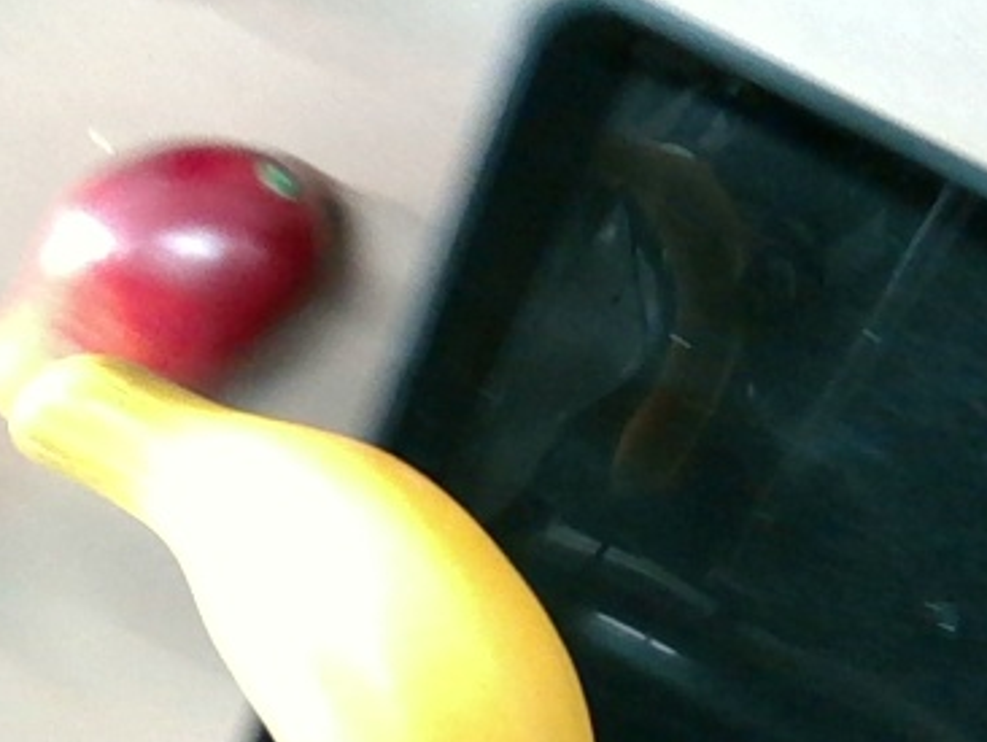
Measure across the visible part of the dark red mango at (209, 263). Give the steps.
True size ≈ 6.7 cm
Endpoints: (54, 212), (302, 295)
Size in pixels = √((302 - 54)² + (295 - 212)²) = 262 px
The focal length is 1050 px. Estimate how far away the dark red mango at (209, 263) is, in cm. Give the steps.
Distance from the camera = focal length · true size / size in pixels = 1050 · 6.7 / 262 = 26.9 cm
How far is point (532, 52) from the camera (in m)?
0.181
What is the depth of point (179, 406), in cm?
14.3
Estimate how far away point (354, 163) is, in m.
0.297
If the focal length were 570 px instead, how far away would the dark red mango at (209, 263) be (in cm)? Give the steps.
Distance from the camera = focal length · true size / size in pixels = 570 · 6.7 / 262 = 14.6 cm
